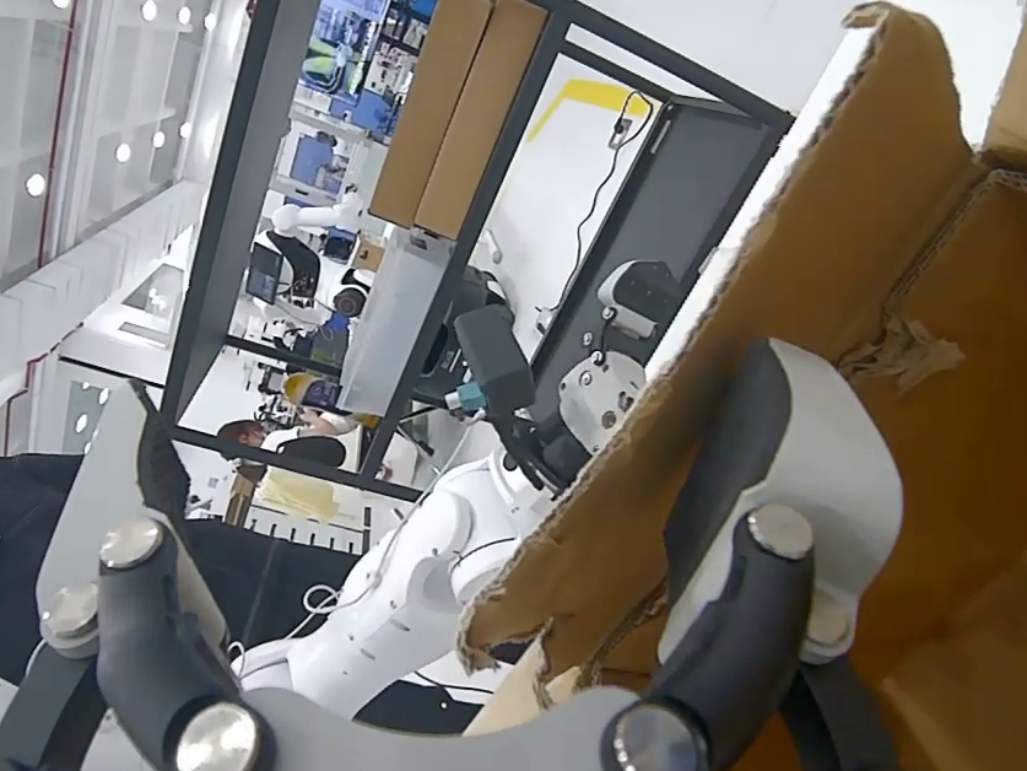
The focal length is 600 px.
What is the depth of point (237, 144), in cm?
73.7
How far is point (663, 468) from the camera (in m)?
0.124
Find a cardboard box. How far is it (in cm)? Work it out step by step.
Position in the image: (517, 23)
Edges: (431, 231), (525, 1)
Size in pixels = √((525 − 431)² + (231 − 1)²) = 248 px
Real size ≈ 30.7 cm
Depth = focal length × real size ÷ size in pixels = 600 × 30.7 ÷ 248 = 74.3 cm
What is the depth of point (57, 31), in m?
4.581
